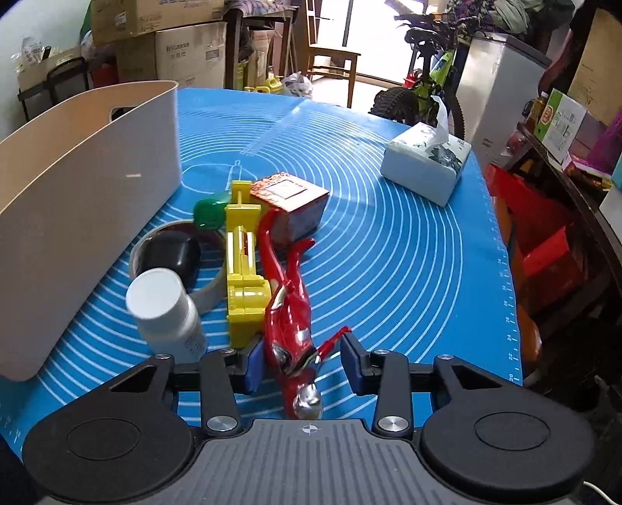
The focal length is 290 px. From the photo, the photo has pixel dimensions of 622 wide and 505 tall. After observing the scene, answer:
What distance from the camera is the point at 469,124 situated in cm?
117.4

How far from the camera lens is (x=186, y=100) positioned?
487 millimetres

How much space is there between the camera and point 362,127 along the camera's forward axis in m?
0.441

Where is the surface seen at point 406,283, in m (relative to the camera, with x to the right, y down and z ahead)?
(0.080, 0.008, 0.232)

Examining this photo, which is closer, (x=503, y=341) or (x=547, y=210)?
(x=503, y=341)

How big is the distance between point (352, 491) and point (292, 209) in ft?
0.610

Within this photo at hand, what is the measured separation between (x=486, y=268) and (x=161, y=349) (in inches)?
11.36

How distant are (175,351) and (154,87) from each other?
0.257 m

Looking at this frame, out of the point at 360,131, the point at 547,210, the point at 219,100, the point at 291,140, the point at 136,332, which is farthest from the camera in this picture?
the point at 547,210

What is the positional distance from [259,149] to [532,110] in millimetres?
1100

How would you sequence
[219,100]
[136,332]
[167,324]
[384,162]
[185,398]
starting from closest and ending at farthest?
[167,324]
[185,398]
[136,332]
[384,162]
[219,100]

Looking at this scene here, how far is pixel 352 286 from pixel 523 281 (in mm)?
559

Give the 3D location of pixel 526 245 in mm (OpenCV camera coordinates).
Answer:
(670, -88, 720)

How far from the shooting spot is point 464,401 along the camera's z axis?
0.199 ft

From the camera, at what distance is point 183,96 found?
0.505 metres

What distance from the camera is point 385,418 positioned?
60 millimetres

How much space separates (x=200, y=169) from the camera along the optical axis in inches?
12.27

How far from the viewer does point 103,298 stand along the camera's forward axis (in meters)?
0.188

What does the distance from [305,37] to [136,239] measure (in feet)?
6.336

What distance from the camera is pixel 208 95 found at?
50.8cm

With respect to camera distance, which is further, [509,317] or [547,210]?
[547,210]

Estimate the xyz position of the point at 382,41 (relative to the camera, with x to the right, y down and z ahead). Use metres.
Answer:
(0.719, -2.317, 2.156)

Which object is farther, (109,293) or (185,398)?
(109,293)
